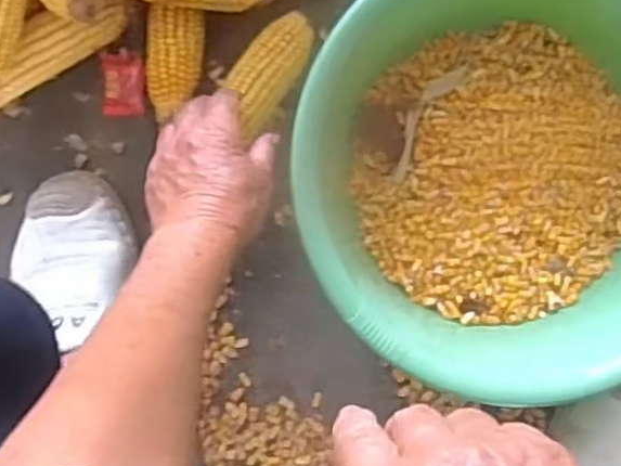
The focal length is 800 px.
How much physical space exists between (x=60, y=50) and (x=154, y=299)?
1.010 feet

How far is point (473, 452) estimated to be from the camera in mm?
300

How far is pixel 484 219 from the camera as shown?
663 millimetres

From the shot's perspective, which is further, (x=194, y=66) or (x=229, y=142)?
(x=194, y=66)

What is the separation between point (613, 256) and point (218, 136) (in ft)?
1.200

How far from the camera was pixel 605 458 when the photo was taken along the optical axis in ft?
2.162

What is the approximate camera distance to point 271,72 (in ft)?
2.169

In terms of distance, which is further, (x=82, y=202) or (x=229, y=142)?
(x=82, y=202)

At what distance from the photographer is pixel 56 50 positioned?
2.177ft

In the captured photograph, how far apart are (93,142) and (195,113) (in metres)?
0.154

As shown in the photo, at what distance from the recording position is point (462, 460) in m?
0.299

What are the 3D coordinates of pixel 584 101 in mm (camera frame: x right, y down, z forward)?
(242, -116, 669)

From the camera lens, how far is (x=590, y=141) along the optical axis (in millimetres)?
674

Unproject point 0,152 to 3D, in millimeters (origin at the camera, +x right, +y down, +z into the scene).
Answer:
(-253, -69, 702)

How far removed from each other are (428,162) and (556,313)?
174mm

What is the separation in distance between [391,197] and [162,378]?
325 mm

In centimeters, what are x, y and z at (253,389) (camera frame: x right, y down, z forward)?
(-4.6, 13.6, 71.8)

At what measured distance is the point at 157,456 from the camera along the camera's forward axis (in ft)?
1.192

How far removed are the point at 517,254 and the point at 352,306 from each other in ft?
0.576

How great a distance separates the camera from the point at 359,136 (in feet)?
2.194
